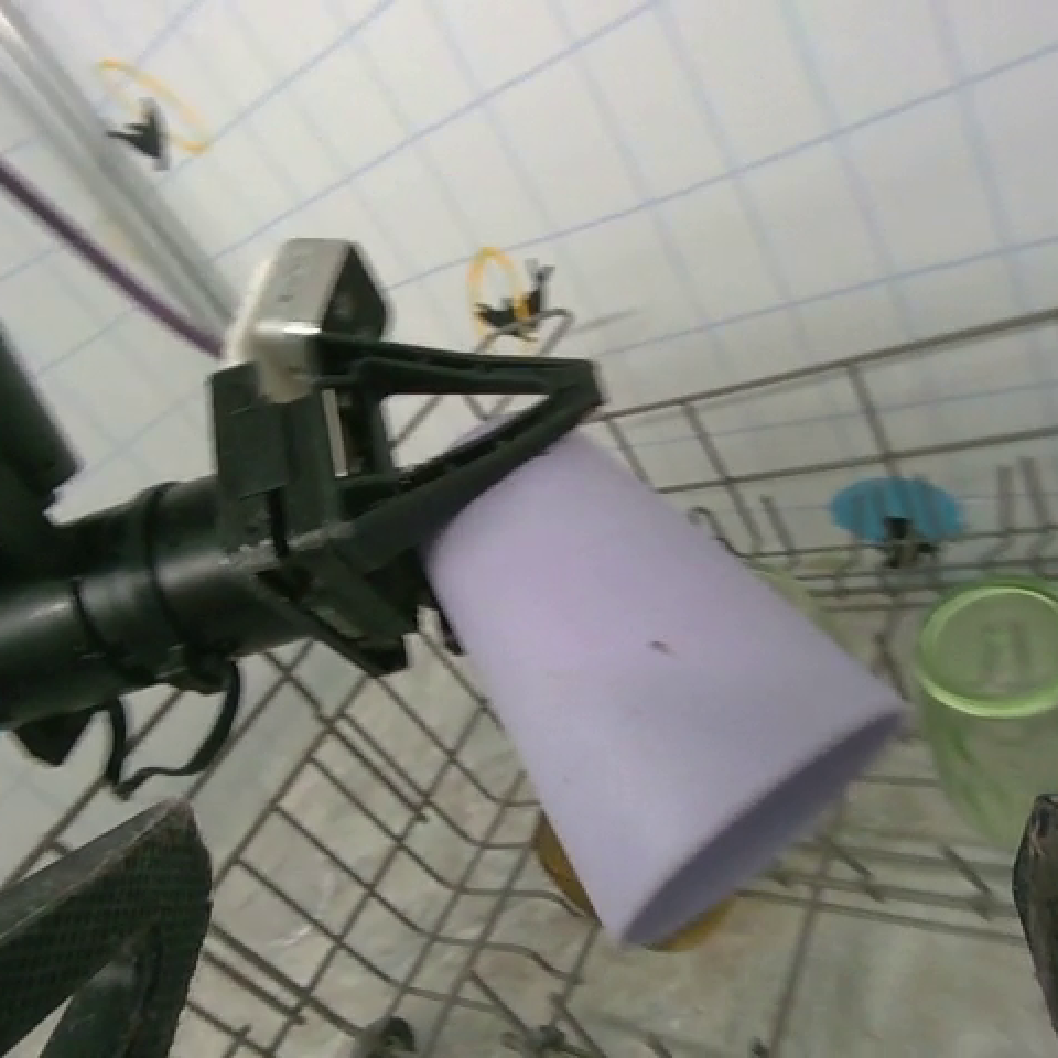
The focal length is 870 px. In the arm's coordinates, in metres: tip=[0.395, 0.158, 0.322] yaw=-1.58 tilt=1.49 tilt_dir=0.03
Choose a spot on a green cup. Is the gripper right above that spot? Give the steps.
Green cup: pixel (1028, 710)
Where the gripper would land: below the picture
Error right in the picture ≈ 0.068 m
Error up in the picture ≈ 0.161 m
Picture right, in the arm's axes = (cos(yaw), sin(yaw)) = (cos(-1.58), sin(-1.58)) = (-0.009, -1.000)
Picture up, in the arm's axes = (-sin(yaw), cos(yaw)) = (1.000, -0.009)
Move = error right × picture right + error up × picture up = 0.068 × (-0.009, -1.000) + 0.161 × (1.000, -0.009) = (0.160, -0.069) m
Goal = tip + move = (0.395, 0.158) + (0.160, -0.069) = (0.555, 0.089) m
Length of the move = √(0.160² + (-0.069)²) = 0.174 m
Lined up (within 0.02 m)? 0.174 ≥ 0.02, so no
